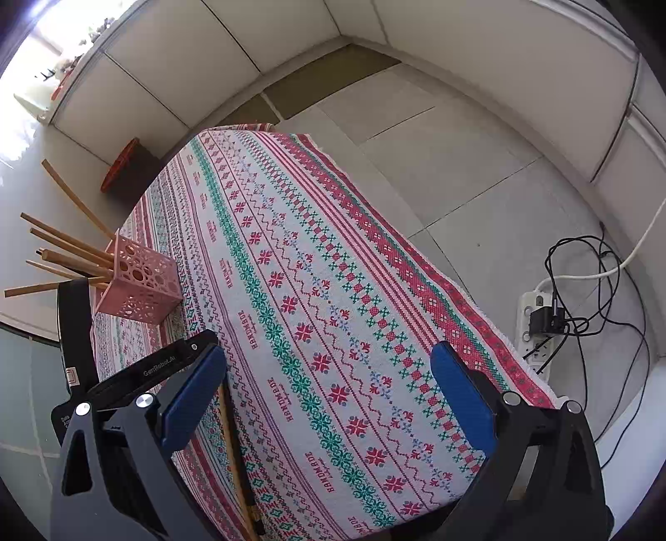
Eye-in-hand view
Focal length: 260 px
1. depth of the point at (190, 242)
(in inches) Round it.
Depth: 12 inches.
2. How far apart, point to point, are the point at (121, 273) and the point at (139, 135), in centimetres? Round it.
Close to 105 centimetres.
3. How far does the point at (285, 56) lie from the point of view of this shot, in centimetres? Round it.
I'd estimate 80 centimetres.
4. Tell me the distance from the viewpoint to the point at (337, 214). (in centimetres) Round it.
Roughly 23 centimetres.
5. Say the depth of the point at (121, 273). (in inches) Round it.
Somewhere near 8 inches.
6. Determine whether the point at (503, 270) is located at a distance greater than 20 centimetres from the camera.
yes
